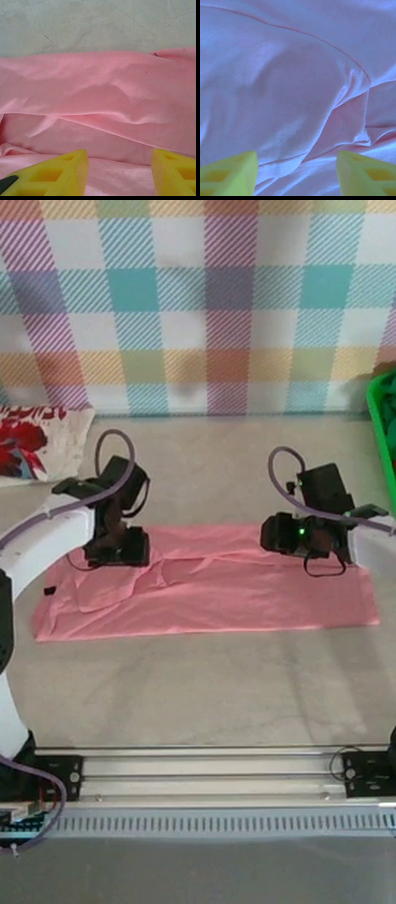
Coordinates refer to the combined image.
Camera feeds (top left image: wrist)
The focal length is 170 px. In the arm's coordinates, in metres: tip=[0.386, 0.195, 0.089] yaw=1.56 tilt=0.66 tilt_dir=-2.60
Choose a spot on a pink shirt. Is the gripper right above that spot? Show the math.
Pink shirt: at (122, 103)
Where the gripper would land: (147, 137)
Offset right in the image ≈ -0.025 m
Offset up in the image ≈ 0.033 m
Image right, in the arm's axes = (cos(yaw), sin(yaw)) = (cos(1.56), sin(1.56)) = (0.011, 1.000)
Image up, in the arm's axes = (-sin(yaw), cos(yaw)) = (-1.000, 0.011)
Move = offset right × image right + offset up × image up = -0.025 × (0.011, 1.000) + 0.033 × (-1.000, 0.011) = (-0.033, -0.025) m
New position = tip + move = (0.386, 0.195) + (-0.033, -0.025) = (0.353, 0.170) m
Distance to move = √((-0.033)² + (-0.025)²) = 0.041 m
Lined up (within 0.02 m)? 0.041 ≥ 0.02, so no
